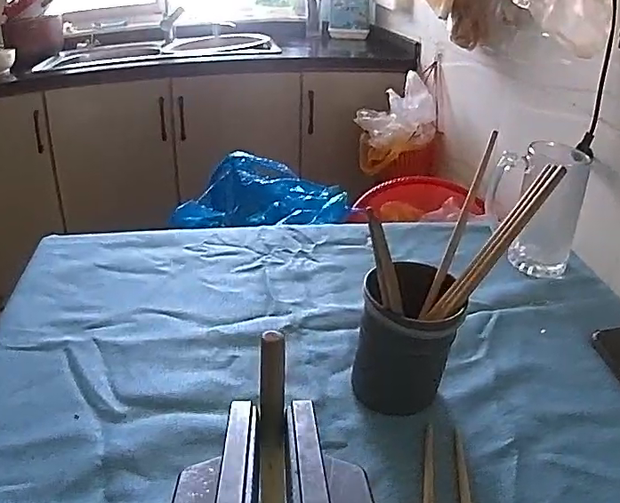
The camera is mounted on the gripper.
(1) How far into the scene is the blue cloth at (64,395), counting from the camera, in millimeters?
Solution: 418 mm
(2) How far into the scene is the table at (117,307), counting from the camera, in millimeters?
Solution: 538 mm
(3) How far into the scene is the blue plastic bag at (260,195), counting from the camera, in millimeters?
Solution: 1020 mm
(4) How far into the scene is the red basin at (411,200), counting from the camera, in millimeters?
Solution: 1127 mm
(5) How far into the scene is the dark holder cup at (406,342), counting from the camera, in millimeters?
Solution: 388 mm
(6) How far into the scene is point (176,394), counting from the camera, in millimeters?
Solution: 434 mm
